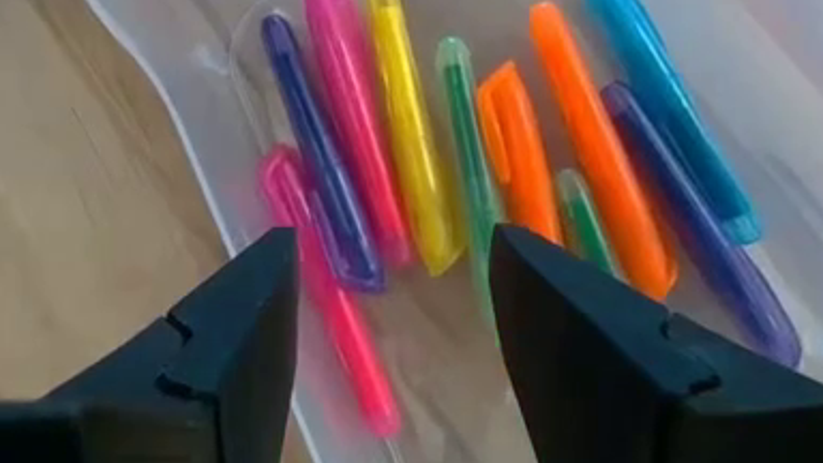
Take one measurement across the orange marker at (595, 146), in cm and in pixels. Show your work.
Real size ~ 8.8 cm
Edge pixels: (534, 8), (662, 296)
Size in pixels = sqrt((662 - 534)**2 + (296 - 8)**2) = 315 px
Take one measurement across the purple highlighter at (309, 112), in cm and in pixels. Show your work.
Real size ~ 8.7 cm
Edge pixels: (280, 16), (365, 290)
Size in pixels = sqrt((365 - 280)**2 + (290 - 16)**2) = 287 px
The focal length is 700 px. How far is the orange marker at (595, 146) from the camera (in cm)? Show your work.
Distance from the camera = focal length * real size / size in pixels = 700 * 8.8 / 315 = 19.6 cm
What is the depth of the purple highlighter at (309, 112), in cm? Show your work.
Distance from the camera = focal length * real size / size in pixels = 700 * 8.7 / 287 = 21.2 cm
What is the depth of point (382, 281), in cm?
20.1
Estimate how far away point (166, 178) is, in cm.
22.0
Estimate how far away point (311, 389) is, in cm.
20.6
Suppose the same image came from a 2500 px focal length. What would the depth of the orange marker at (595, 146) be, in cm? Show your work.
Distance from the camera = focal length * real size / size in pixels = 2500 * 8.8 / 315 = 69.8 cm
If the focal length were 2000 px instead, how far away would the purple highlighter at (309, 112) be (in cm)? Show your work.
Distance from the camera = focal length * real size / size in pixels = 2000 * 8.7 / 287 = 60.6 cm
